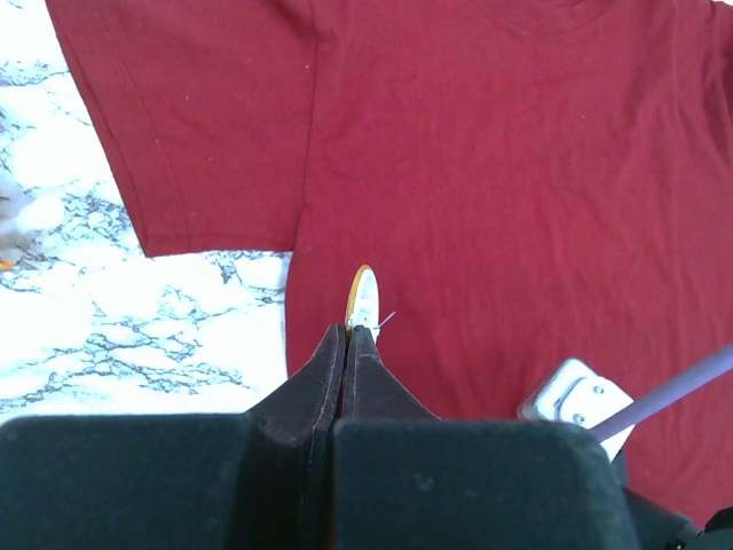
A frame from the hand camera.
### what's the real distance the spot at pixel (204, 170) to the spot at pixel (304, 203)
2.8 in

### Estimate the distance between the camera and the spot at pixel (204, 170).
11.9 in

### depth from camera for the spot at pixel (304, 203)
12.6 in

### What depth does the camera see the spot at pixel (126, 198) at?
11.4 in

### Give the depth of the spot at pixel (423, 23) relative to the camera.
13.8 in

